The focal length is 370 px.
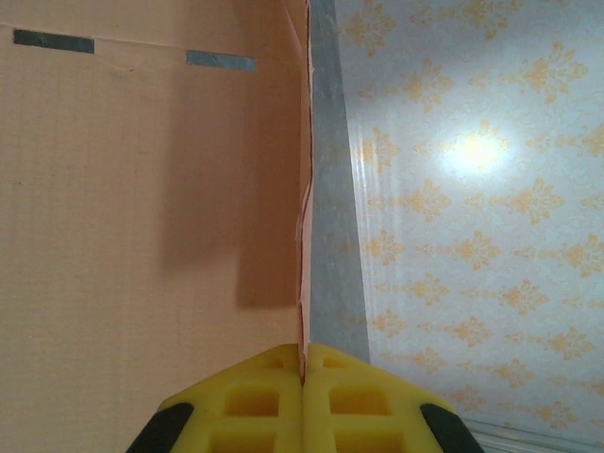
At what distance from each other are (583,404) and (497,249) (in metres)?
0.286

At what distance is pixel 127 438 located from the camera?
0.112 metres

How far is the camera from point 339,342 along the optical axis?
46.0 cm

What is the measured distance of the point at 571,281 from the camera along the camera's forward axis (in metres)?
0.463

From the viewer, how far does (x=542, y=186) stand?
0.425 metres

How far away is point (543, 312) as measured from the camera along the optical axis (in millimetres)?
496

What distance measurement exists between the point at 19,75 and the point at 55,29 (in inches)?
0.62

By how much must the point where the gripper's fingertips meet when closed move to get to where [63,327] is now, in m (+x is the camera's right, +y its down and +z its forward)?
(-0.068, -0.006, 0.009)

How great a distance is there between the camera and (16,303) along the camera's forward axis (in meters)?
0.097

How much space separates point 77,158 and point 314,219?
275 millimetres

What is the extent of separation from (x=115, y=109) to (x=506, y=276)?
1.685 ft

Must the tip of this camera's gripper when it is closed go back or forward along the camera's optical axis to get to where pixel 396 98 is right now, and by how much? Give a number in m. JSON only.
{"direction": "forward", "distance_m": 0.343}

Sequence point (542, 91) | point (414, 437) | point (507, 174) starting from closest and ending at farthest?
point (414, 437), point (542, 91), point (507, 174)

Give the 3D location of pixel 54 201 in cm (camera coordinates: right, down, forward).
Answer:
(-6.9, -0.6, 10.0)

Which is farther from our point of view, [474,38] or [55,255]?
[474,38]

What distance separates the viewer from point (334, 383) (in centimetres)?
7.2

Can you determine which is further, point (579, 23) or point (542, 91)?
point (542, 91)

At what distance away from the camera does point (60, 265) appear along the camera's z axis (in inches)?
4.00

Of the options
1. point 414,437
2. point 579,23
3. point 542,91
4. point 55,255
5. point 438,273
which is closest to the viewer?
point 414,437

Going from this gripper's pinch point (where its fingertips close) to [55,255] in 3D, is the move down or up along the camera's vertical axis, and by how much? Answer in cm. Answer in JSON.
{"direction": "up", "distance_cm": 2.6}

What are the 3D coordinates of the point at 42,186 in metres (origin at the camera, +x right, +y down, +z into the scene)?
(-0.071, -0.010, 0.099)

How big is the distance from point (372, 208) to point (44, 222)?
0.444 metres

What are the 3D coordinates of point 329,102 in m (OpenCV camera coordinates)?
(0.026, -0.131, 0.400)

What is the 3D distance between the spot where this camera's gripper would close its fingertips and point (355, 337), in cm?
46.4

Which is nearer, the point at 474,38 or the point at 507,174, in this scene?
the point at 474,38

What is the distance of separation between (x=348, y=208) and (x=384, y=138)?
9.9 cm

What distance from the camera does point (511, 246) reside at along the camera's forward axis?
0.471 metres
